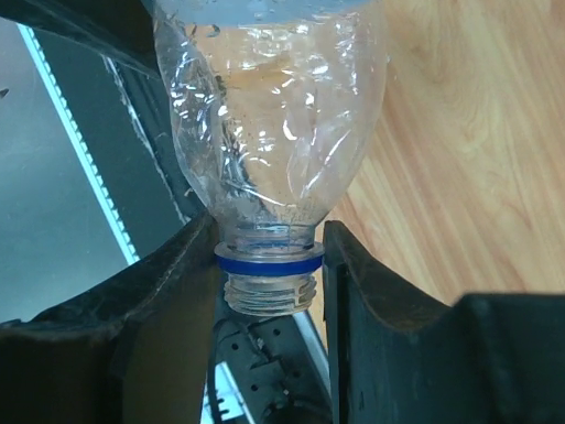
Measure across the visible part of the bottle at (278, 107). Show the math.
True span ≈ 5.3 cm
Endpoints: (171, 114), (380, 102)
Span in the image = sqrt((380 - 171)^2 + (114 - 102)^2) = 209 px
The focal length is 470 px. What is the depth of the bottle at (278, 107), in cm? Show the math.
Depth = focal length * true span / span in the image = 470 * 5.3 / 209 = 11.9 cm
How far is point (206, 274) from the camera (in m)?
0.122
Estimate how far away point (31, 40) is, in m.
0.405
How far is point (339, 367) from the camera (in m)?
0.093
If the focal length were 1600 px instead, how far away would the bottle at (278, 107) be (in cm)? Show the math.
Depth = focal length * true span / span in the image = 1600 * 5.3 / 209 = 40.6 cm
